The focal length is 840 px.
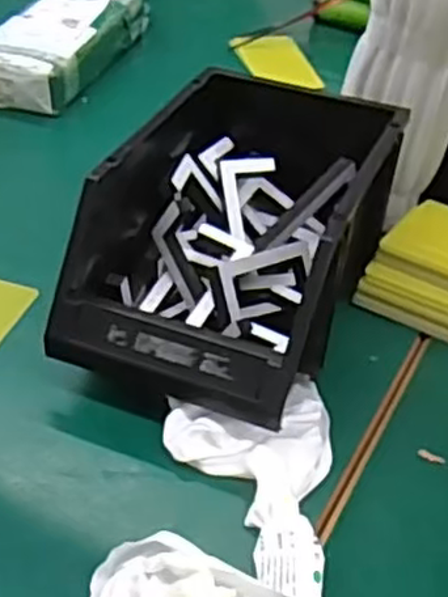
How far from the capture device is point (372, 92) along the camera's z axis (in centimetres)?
63.3

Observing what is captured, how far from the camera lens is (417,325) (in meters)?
0.605

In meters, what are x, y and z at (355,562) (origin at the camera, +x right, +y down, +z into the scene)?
(0.072, 0.142, 0.440)

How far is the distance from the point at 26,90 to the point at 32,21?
0.369 ft

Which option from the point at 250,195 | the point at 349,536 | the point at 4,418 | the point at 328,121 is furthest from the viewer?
the point at 328,121

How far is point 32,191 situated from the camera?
0.743 m

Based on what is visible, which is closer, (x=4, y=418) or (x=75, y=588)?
(x=75, y=588)

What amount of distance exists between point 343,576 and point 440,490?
9.3 centimetres

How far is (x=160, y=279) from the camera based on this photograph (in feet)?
1.874

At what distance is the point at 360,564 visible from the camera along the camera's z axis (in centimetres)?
43.9

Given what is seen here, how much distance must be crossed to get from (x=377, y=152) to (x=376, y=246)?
0.071 meters

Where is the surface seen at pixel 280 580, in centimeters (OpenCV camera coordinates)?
(2.9, 14.3, 41.1)

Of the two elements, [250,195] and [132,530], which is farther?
[250,195]

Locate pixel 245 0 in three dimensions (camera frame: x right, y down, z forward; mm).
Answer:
(26, -385, 1171)

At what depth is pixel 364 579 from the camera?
1.412 ft

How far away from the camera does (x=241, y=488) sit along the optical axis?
1.536 feet

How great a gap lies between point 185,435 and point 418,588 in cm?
15.6

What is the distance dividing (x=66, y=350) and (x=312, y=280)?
0.510 feet

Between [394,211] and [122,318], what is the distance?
26.7 centimetres

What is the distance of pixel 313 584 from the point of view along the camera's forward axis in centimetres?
40.8

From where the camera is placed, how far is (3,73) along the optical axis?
0.817m

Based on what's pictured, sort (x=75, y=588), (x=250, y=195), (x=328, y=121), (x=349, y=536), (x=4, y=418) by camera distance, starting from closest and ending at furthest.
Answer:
(x=75, y=588) < (x=349, y=536) < (x=4, y=418) < (x=250, y=195) < (x=328, y=121)

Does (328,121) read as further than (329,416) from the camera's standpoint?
Yes
